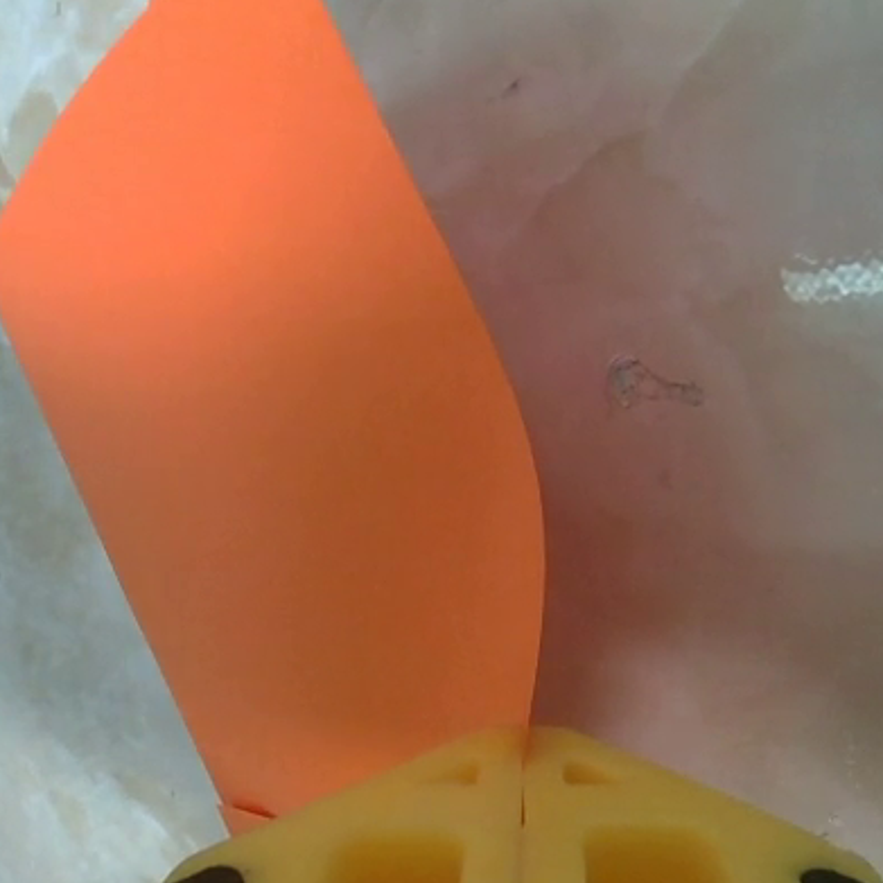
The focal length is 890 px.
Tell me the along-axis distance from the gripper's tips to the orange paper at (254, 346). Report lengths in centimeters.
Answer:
2.9 cm ahead.
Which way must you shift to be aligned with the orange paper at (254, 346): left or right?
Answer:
For the orange paper at (254, 346), it's left.
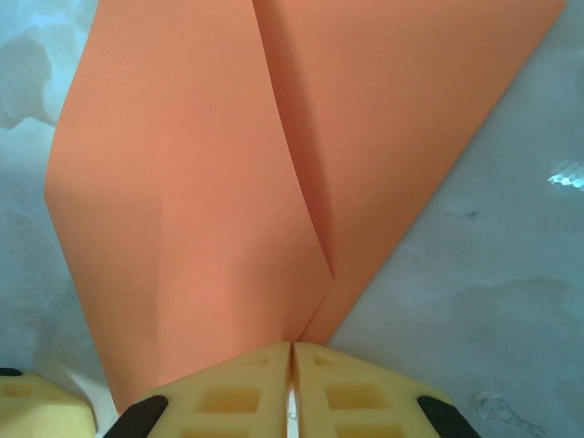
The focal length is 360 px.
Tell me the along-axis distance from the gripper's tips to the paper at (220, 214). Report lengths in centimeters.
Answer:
1.4 cm ahead.
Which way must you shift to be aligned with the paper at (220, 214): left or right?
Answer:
For the paper at (220, 214), it's left.
